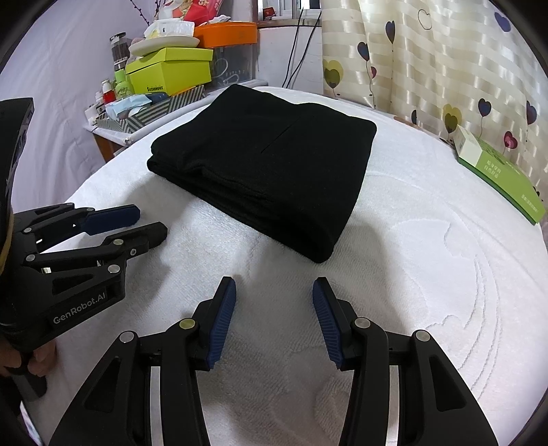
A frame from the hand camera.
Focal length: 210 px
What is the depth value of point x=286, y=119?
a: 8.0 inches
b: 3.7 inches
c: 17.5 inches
a: 8.0 inches
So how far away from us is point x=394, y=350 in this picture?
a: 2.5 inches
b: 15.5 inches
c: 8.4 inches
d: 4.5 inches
a: 2.5 inches
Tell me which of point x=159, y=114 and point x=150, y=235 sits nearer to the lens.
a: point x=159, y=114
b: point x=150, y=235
b: point x=150, y=235
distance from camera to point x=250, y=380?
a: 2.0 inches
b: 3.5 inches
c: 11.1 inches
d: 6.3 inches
b: 3.5 inches
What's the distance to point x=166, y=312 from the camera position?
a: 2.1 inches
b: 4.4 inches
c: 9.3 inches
b: 4.4 inches
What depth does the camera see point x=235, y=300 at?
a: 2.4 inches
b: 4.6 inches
b: 4.6 inches
